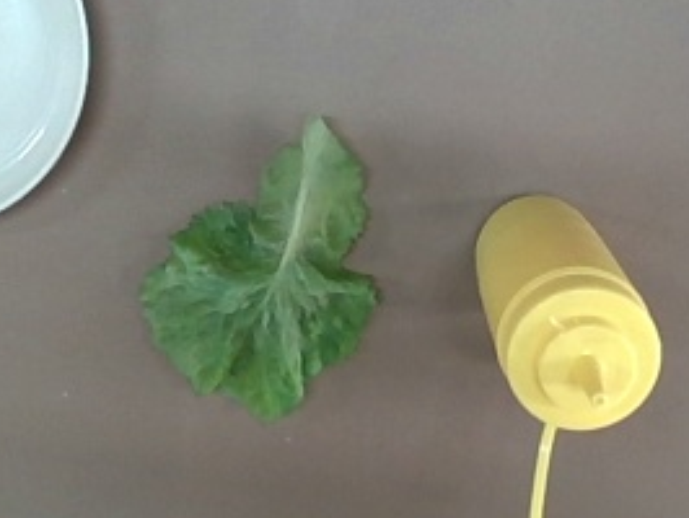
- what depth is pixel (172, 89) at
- Pixel (172, 89) sits about 21.0 inches away.
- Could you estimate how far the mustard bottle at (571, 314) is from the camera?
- It's about 15.2 inches away.
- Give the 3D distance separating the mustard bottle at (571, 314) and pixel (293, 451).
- Looks like 9.9 inches.
